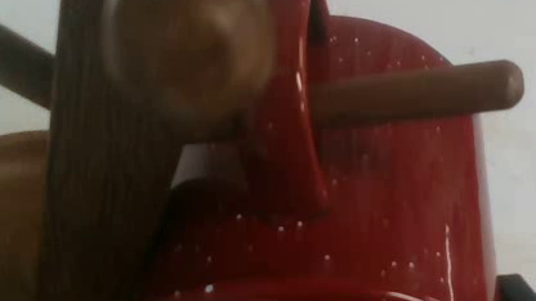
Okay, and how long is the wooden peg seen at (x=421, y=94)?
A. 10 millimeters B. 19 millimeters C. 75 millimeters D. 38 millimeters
D. 38 millimeters
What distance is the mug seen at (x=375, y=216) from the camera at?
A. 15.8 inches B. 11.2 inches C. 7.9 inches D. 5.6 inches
D. 5.6 inches
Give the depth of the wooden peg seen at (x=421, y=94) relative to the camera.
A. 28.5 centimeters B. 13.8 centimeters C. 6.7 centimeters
B. 13.8 centimeters
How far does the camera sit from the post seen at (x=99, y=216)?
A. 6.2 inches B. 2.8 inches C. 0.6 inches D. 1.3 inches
A. 6.2 inches
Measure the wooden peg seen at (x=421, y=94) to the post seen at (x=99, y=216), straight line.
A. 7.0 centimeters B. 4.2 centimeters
A. 7.0 centimeters
